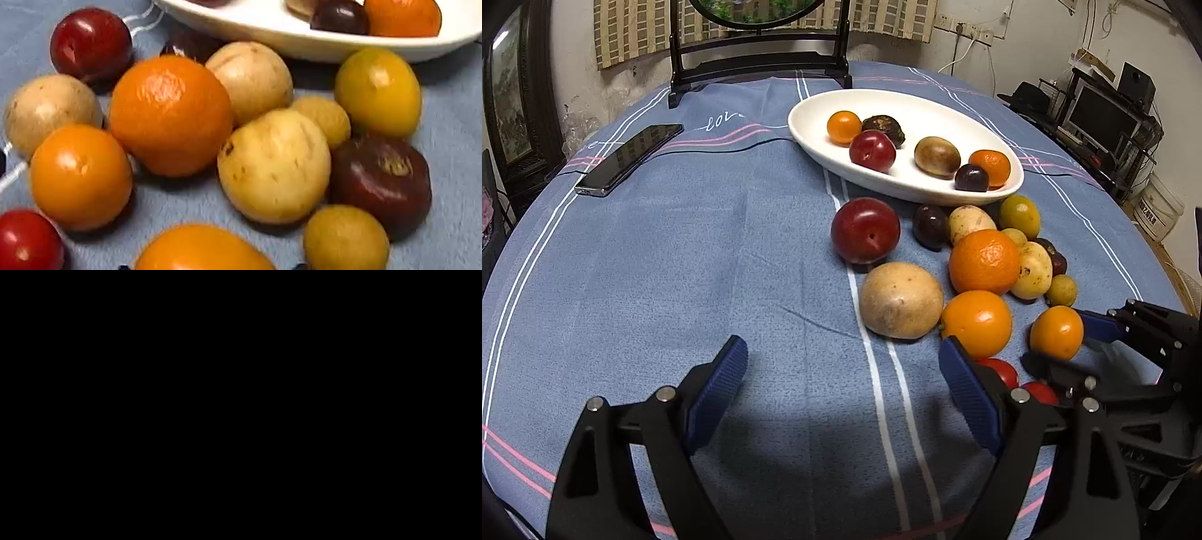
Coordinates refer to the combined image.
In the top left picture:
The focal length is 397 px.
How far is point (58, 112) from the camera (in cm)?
14.9
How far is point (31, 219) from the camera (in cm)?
11.9
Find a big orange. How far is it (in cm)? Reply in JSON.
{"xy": [171, 116], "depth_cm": 13.0}
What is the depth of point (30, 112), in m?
0.147
